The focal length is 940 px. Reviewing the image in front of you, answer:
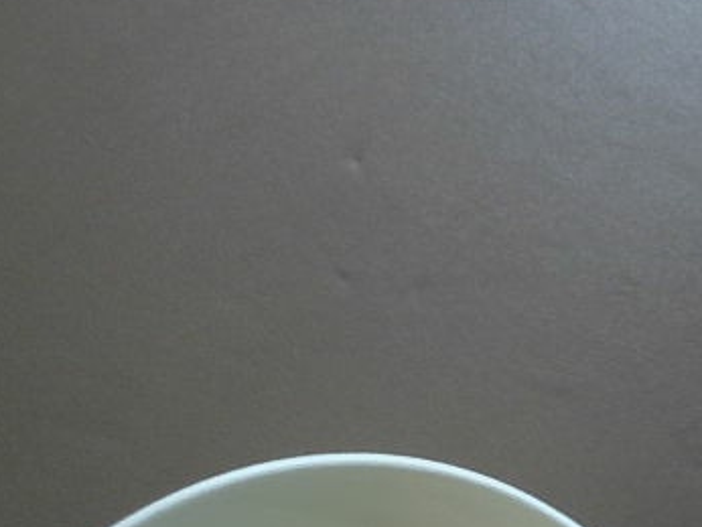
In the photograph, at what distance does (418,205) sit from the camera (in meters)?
0.215

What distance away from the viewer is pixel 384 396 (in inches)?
7.65

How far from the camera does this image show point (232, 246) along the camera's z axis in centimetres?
20.6

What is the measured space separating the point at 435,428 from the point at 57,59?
11.9 cm

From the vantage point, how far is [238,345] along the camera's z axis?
19.6cm

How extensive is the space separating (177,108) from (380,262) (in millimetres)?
59

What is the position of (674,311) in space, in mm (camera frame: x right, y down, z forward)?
(73, 11, 209)

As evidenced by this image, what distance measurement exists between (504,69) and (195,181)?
8.1cm

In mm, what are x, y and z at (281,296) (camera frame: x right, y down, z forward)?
(-15, 7, 202)

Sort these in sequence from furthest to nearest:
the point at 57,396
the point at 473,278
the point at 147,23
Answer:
the point at 147,23 → the point at 473,278 → the point at 57,396

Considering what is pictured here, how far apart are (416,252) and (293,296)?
30 millimetres

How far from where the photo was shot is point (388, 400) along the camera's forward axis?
194mm

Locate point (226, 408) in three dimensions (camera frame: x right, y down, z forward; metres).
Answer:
(-0.025, 0.029, 0.190)

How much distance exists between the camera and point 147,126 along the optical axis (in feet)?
0.712

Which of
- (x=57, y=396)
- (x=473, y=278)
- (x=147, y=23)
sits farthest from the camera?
(x=147, y=23)

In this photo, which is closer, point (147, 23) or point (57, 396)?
point (57, 396)

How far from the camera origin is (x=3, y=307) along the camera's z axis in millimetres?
194

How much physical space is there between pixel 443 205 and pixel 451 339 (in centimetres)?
3.3

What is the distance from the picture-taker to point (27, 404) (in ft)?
0.610

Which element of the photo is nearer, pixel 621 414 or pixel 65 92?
pixel 621 414

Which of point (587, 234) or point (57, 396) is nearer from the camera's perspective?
point (57, 396)

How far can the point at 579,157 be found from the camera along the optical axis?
0.740 ft

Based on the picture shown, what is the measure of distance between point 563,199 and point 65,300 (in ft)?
0.368
